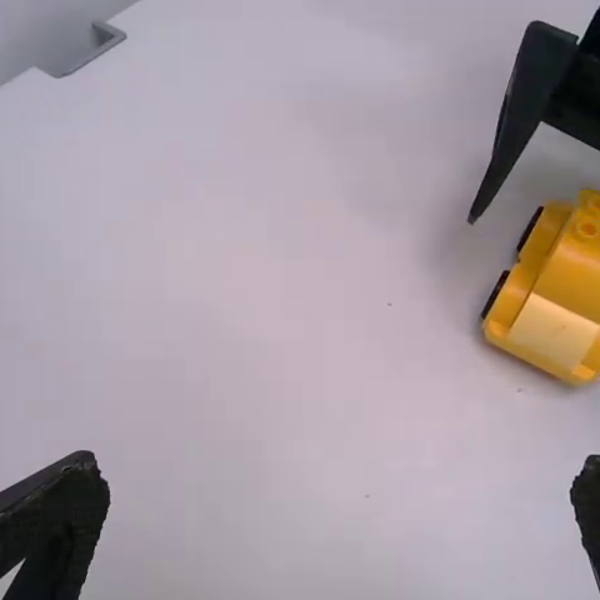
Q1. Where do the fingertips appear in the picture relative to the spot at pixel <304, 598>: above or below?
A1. above

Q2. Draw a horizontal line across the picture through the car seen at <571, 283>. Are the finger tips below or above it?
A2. below

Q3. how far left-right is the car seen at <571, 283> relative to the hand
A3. 99 millimeters to the right

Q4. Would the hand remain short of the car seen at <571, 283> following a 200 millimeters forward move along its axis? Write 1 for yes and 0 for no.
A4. 0

